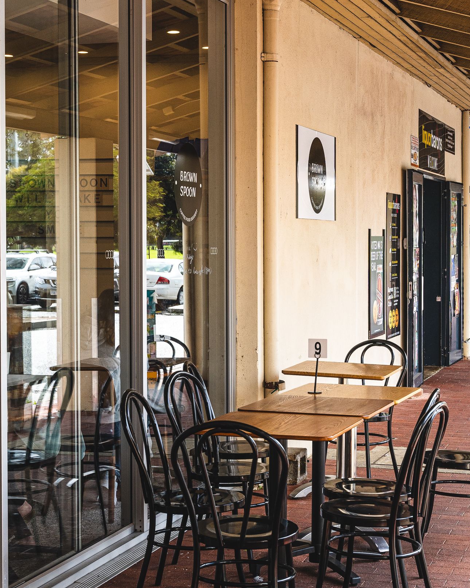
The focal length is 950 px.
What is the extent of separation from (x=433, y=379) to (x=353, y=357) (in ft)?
9.11

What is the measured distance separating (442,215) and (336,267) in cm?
523

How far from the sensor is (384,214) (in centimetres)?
1007

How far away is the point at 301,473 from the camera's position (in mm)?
6415

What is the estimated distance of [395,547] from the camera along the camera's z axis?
407 centimetres

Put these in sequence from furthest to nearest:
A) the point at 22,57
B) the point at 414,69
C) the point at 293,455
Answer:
1. the point at 414,69
2. the point at 293,455
3. the point at 22,57

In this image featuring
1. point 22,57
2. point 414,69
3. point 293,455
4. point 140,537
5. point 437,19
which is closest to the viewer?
point 22,57

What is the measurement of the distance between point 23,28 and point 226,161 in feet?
8.02

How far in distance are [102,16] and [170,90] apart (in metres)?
0.87

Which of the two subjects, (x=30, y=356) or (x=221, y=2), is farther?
(x=221, y=2)

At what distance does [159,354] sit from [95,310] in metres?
0.79

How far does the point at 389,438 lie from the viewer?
6.23m

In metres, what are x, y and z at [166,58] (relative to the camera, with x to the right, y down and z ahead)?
(-0.40, -1.39, 5.59)

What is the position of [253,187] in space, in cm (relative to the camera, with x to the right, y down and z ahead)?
(13, -72, 643)

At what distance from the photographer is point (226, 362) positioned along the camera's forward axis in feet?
21.2

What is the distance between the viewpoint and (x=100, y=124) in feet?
15.9

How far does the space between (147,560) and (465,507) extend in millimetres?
2436

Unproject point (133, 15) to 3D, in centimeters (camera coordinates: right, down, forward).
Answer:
(-55, -151, 513)

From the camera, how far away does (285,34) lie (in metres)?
6.93

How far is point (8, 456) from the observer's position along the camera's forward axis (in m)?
4.01

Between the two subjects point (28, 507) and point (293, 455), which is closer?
point (28, 507)

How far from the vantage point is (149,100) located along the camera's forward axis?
5362 millimetres
